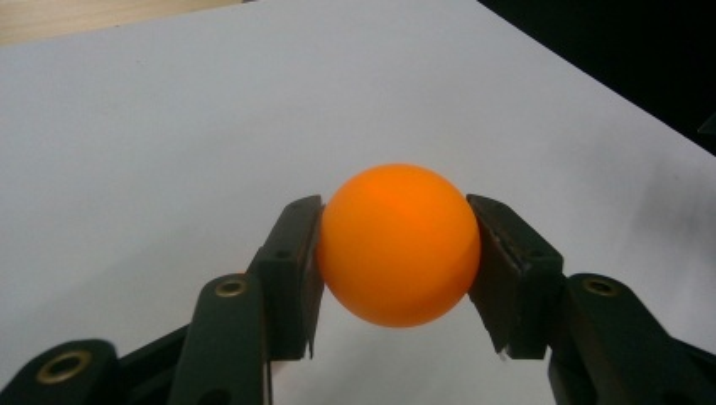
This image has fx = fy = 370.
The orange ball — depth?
approximately 0.068 metres
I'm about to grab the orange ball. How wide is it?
approximately 0.034 metres
